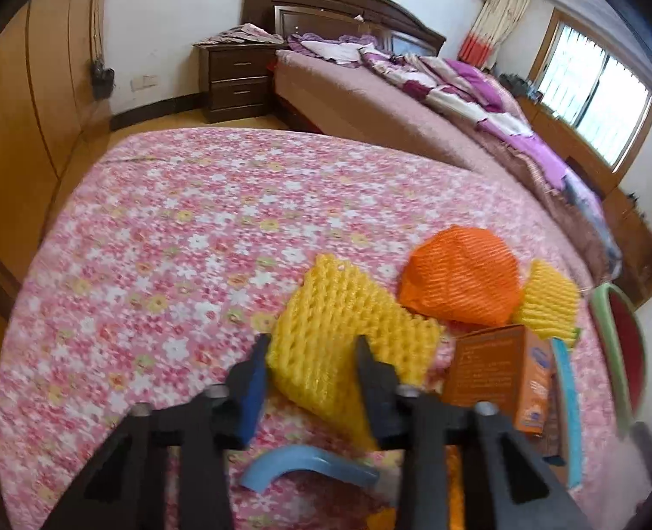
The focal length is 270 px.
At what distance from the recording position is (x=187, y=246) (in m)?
0.15

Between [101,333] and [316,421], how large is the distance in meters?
0.12

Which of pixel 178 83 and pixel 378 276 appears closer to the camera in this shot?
pixel 378 276

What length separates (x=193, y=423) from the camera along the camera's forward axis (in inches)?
2.32

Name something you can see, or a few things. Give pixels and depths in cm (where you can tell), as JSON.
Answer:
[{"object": "dark nightstand", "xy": [237, 80], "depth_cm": 121.5}, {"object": "pink floral tablecloth", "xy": [168, 248], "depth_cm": 14.3}, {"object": "yellow foam fruit net", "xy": [341, 325]}, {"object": "orange foam net", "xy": [461, 282]}, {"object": "orange carton", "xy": [500, 377], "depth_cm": 8.8}]

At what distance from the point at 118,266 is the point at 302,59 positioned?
150.1 cm

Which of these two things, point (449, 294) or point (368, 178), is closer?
point (449, 294)

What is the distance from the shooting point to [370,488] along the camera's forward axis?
75mm

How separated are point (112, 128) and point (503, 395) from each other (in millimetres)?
2111

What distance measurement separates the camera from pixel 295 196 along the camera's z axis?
194 mm

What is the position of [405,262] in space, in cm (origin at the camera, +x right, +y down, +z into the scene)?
(5.4, -0.2, 17.6)

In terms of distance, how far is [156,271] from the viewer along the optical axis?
132mm

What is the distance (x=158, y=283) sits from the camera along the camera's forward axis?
0.13 metres

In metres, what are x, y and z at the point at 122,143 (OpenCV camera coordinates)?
(-0.221, -0.138, 0.204)

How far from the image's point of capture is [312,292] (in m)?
0.12

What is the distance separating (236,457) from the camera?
87 millimetres

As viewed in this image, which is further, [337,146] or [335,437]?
[337,146]

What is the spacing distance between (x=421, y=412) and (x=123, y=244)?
18.5cm
